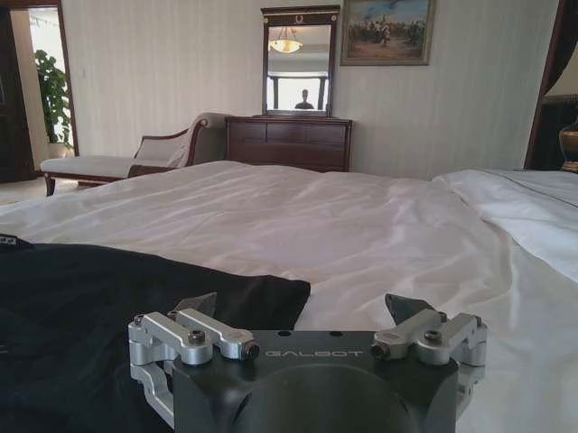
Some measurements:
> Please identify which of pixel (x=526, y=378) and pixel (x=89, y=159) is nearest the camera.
pixel (x=526, y=378)
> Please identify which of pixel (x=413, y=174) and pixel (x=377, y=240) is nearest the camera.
pixel (x=377, y=240)
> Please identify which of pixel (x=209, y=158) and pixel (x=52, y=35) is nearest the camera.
pixel (x=209, y=158)
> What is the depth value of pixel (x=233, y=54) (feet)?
11.7 ft
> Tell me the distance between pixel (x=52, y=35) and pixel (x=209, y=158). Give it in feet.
9.1 ft
